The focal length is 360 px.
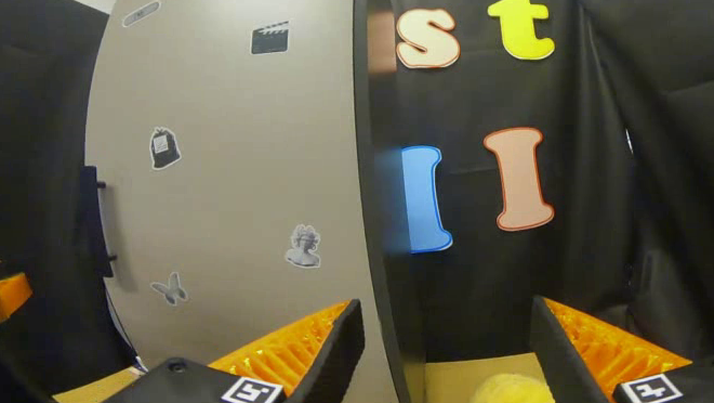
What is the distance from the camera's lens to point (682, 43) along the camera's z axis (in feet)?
1.32

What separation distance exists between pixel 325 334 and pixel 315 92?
0.946ft

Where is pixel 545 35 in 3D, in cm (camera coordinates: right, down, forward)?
(54.1, -56.0, 80.2)

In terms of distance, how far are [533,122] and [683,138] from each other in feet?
1.36

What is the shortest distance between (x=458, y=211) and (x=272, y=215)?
0.60m

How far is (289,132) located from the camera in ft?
1.16

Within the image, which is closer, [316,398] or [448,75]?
[316,398]

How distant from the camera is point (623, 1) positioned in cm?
55.6

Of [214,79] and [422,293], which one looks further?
[422,293]

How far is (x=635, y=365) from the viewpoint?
7.1cm

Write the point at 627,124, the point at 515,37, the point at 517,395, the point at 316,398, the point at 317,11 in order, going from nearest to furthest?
the point at 316,398 → the point at 317,11 → the point at 517,395 → the point at 627,124 → the point at 515,37

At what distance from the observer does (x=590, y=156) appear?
2.533ft

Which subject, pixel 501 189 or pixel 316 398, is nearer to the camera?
pixel 316 398

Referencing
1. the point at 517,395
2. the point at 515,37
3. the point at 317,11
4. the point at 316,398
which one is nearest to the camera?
the point at 316,398

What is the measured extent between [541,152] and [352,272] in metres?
0.72

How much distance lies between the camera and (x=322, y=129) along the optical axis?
347 mm

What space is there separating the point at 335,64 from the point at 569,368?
1.162 feet

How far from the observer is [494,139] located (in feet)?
2.74

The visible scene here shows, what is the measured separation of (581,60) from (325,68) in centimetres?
86.3

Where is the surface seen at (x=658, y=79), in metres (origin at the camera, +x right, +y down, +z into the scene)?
(0.663, -0.299, 0.509)

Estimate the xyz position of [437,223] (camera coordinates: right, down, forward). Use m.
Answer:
(0.193, 0.063, 0.821)

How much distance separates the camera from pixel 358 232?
342 mm

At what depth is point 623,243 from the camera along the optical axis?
72.5 cm
